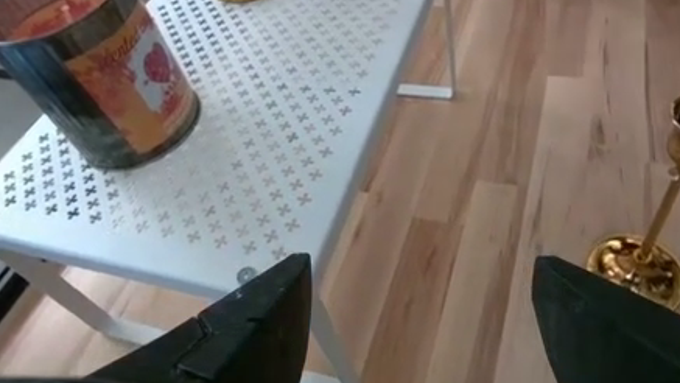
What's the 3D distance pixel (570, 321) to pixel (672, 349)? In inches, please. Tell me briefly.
About 0.9 inches, straight-line.
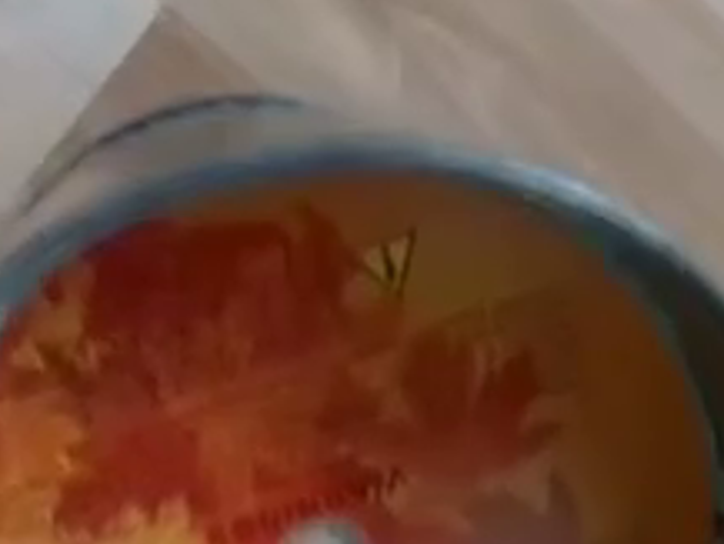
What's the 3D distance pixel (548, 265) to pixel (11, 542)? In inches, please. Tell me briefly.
About 2.0 inches, straight-line.
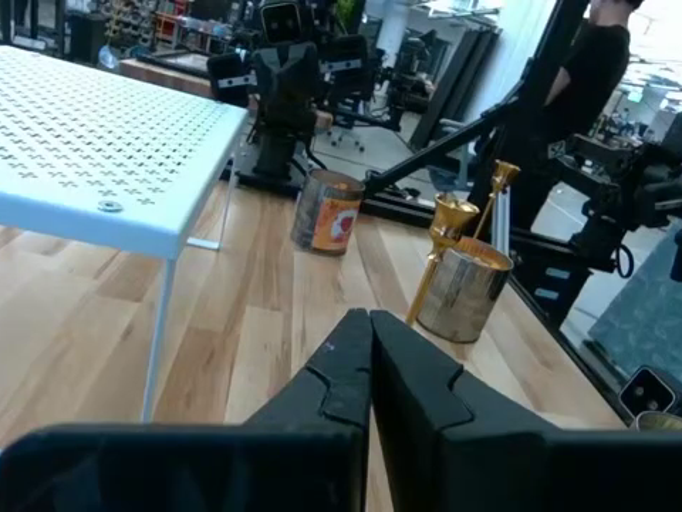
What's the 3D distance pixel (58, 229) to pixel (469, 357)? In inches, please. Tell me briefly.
About 14.5 inches, straight-line.
